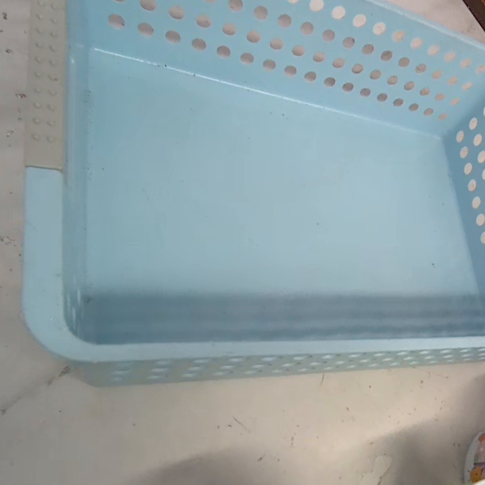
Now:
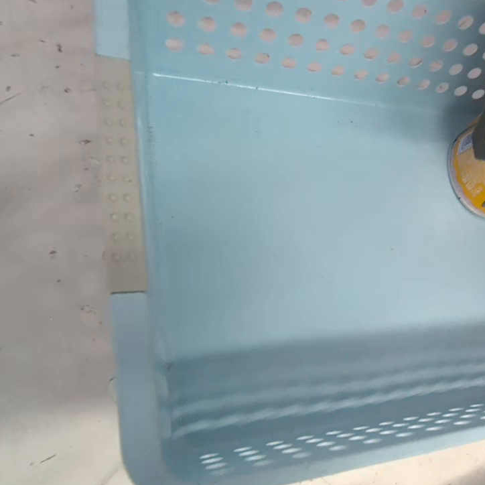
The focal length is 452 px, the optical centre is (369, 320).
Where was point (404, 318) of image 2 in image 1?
[328, 285]
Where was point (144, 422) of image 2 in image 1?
[48, 279]
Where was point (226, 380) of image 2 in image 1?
[146, 321]
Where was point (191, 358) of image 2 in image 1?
[111, 296]
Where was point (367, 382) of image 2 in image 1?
[290, 339]
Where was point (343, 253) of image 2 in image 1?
[270, 222]
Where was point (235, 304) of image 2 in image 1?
[160, 253]
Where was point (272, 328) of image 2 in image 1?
[197, 279]
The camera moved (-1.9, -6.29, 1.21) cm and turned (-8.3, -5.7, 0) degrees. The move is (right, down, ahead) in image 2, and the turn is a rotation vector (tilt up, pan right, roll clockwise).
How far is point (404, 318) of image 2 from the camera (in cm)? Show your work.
In image 1: (328, 285)
Lens distortion: small
With the camera's turn undone = (328, 285) rotated by (8.3, 5.7, 0) degrees = (373, 218)
Shift in y = 218 − 318 = -100 px
Pixels from centre = 218 − 320 = -102 px
Depth = (focal length × move down − pixels from centre × move ahead) / shift = (452 × (-6.29) − (-102) × 1.21) / (-100) = (-2843.08 − (-123.42)) / (-100) = -2719.66 / (-100) = 27.2 cm
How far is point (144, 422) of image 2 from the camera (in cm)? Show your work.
In image 1: (48, 279)
Lens distortion: small, but non-square pixels can throw off triangulation
Estimated depth ≈ 13.9 cm
